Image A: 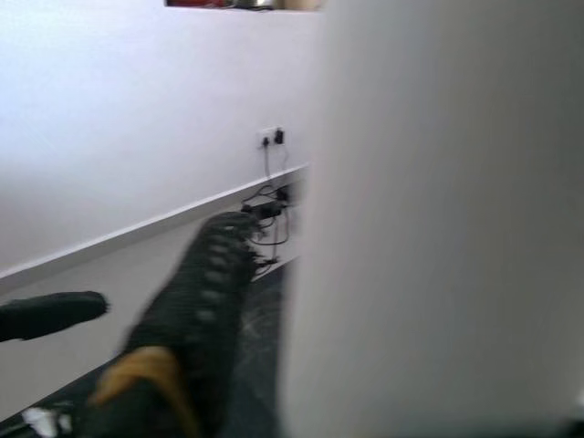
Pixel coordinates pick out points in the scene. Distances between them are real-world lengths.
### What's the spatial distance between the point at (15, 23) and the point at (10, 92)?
6.8 inches

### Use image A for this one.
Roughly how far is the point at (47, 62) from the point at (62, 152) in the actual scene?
10.3 inches

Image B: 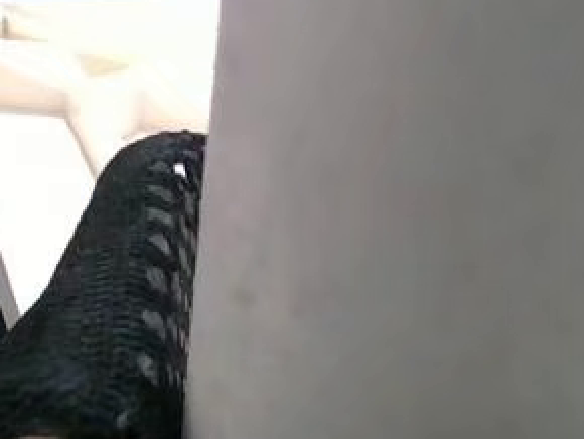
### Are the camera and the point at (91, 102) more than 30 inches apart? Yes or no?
no

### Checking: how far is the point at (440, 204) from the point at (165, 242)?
0.9 inches

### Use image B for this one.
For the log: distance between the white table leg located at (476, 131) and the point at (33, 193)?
10.3 inches

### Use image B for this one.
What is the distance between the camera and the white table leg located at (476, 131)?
2.3 inches

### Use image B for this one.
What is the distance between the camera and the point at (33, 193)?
11.7 inches

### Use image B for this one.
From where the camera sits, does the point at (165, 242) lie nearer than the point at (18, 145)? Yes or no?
yes

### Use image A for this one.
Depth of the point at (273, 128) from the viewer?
63.9 inches

